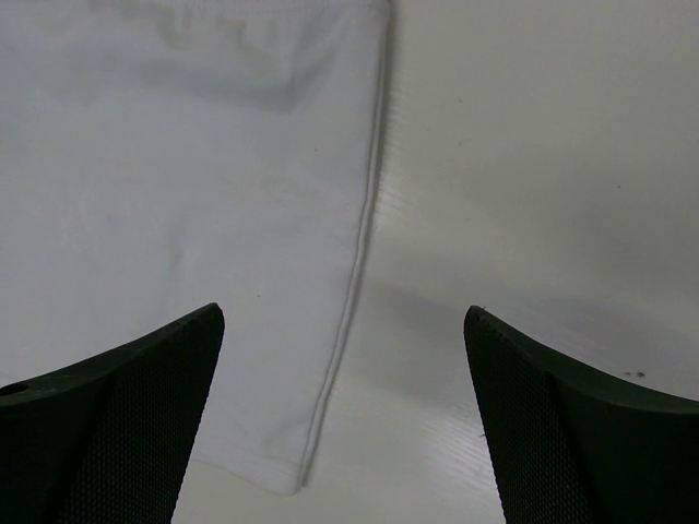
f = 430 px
Which is more close to camera, point (x=344, y=391) or point (x=582, y=212)? -> point (x=582, y=212)
need distance point (x=582, y=212) to point (x=498, y=367)
Give it in inches. No need to be exact. -> 6 in
Find the real distance, not the image one, between point (x=579, y=218) and point (x=607, y=346). Give it in inches. No need to be exact. -> 3 in
Who's farther from the camera here, point (x=498, y=367) or point (x=579, y=218)? -> point (x=579, y=218)
How far does point (x=607, y=346) lie from the point of view of this shot, in inches? No need to be exact. -> 9 in
